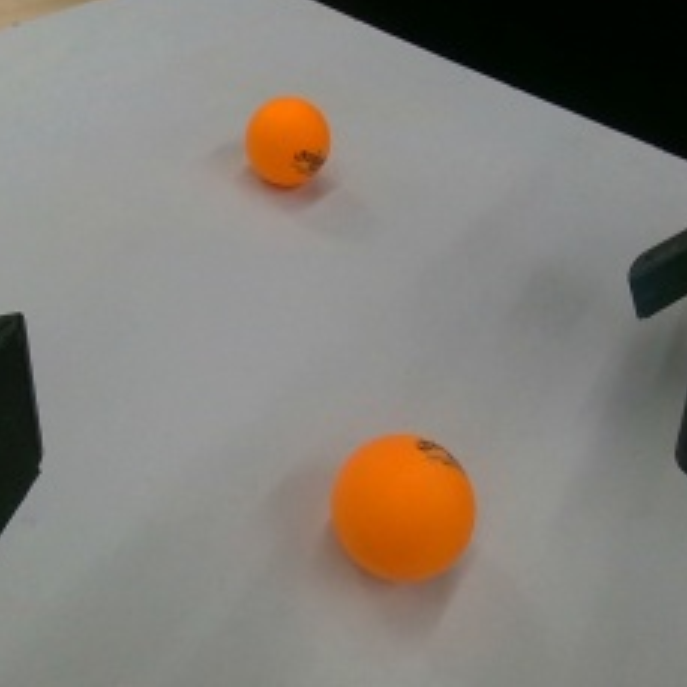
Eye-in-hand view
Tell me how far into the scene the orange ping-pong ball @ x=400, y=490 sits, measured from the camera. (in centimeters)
17cm
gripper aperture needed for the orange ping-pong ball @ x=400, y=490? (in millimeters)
37mm
